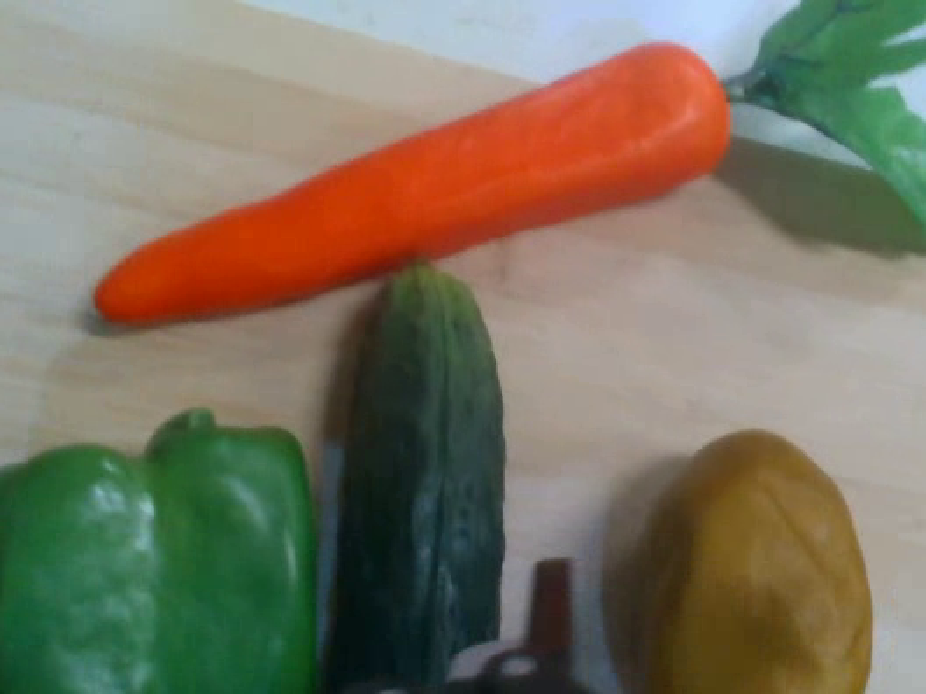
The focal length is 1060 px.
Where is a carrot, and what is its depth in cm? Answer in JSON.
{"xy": [628, 127], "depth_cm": 28.5}
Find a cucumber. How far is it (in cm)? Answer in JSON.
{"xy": [418, 559], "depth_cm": 23.8}
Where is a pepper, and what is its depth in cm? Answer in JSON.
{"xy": [158, 570], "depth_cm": 20.5}
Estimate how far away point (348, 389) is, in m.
0.284
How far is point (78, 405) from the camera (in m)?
0.267
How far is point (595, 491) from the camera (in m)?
0.293
